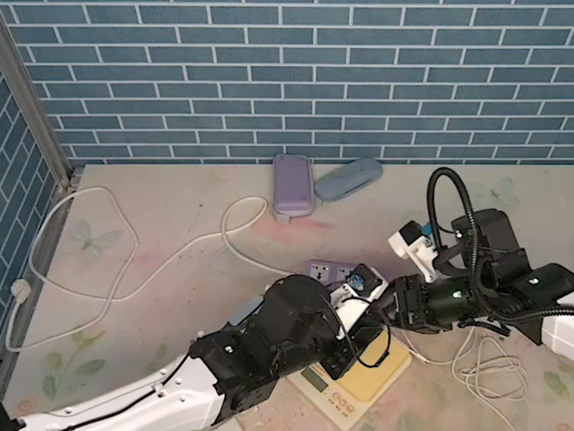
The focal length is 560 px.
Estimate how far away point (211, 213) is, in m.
1.156
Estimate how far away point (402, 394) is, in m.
0.915
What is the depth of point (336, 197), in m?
1.171
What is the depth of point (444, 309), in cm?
70.3
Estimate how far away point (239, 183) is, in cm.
122.4
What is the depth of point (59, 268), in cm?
107.7
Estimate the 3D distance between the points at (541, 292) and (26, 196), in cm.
98.5
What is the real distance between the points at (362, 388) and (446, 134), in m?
0.584
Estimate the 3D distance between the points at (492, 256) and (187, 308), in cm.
57.0
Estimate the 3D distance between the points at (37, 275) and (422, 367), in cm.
73.2
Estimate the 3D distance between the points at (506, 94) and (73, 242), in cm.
90.9
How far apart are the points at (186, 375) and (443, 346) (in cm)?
55.1
